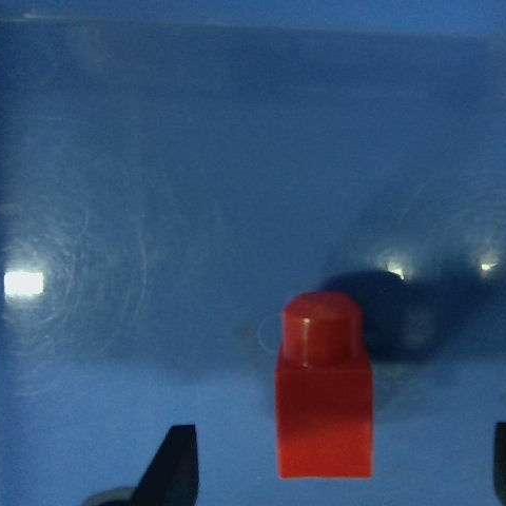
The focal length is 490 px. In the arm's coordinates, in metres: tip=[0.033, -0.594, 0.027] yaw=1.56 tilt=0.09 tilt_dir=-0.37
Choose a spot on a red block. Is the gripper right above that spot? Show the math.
Red block: at (323, 373)
Going straight down, the gripper lands at: (348, 430)
Error right in the image ~ -0.007 m
Error up in the image ~ 0.022 m
Image right, in the arm's axes = (cos(yaw), sin(yaw)) = (cos(1.56), sin(1.56)) = (0.011, 1.000)
Image up, in the arm's axes = (-sin(yaw), cos(yaw)) = (-1.000, 0.011)
Move = error right * image right + error up * image up = -0.007 * (0.011, 1.000) + 0.022 * (-1.000, 0.011) = (-0.022, -0.007) m
New position = tip + move = (0.033, -0.594) + (-0.022, -0.007) = (0.011, -0.601) m
Length of the move = sqrt((-0.022)**2 + (-0.007)**2) = 0.023 m
Lined up (within 0.02 m)? 0.023 >= 0.02, so no
